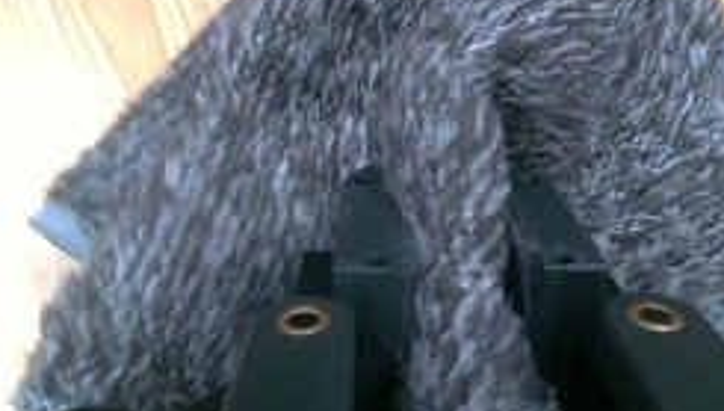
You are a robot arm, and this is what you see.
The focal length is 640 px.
> Can you see the cloth?
Yes.
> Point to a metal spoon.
I'd need a view that shows the metal spoon, and this one doesn't.
